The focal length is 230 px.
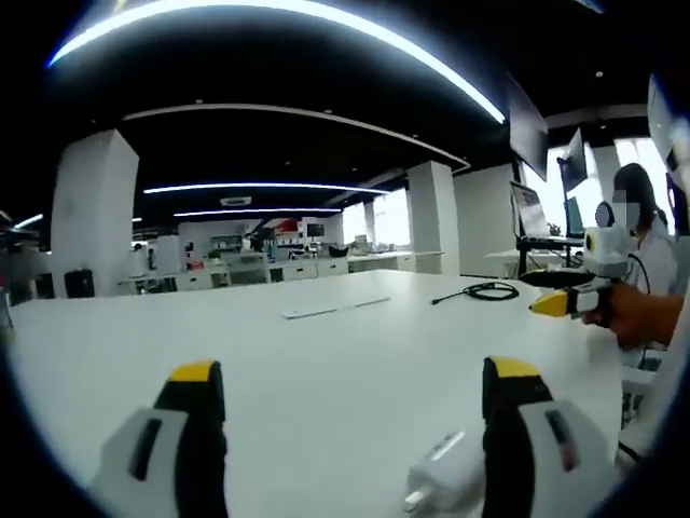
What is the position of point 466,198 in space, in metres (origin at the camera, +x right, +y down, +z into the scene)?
(3.083, -1.609, 5.327)

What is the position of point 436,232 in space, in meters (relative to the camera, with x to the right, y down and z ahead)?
(1.803, -0.547, 4.516)

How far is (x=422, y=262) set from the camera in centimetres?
427.8

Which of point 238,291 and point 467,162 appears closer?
point 238,291

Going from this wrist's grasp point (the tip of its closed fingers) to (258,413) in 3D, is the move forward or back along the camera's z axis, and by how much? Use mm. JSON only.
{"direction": "forward", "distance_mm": 44}

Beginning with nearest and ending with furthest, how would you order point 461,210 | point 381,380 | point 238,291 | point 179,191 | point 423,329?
1. point 381,380
2. point 423,329
3. point 238,291
4. point 179,191
5. point 461,210

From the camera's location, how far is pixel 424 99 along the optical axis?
8.072 feet

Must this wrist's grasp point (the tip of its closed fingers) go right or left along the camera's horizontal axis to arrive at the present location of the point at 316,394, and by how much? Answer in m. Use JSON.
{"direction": "left", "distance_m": 0.034}

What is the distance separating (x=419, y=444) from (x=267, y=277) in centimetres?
211.4

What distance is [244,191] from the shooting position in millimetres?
5173

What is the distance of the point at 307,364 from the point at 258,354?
8.8cm

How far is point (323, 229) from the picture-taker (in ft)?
20.976

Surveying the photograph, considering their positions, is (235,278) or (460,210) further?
(460,210)

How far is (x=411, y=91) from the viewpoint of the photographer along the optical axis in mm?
2285

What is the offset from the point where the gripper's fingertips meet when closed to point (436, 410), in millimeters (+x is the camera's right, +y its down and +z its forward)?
(82, 89, 40)

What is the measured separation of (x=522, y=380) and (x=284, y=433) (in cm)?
18.1

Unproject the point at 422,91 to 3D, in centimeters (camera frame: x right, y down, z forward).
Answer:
(94.0, -219.0, 226.9)

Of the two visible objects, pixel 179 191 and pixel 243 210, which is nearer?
pixel 179 191

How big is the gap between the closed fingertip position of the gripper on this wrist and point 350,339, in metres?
0.254

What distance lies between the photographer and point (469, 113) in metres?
2.650

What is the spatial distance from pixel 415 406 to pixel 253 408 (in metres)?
0.159

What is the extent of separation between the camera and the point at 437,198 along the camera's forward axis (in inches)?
174.51

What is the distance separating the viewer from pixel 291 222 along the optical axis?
6196mm

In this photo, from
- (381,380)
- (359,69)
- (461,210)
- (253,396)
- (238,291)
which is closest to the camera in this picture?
(253,396)

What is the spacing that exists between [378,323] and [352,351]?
0.440 ft

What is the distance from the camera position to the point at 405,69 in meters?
1.868

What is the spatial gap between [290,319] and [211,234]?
604.2 cm
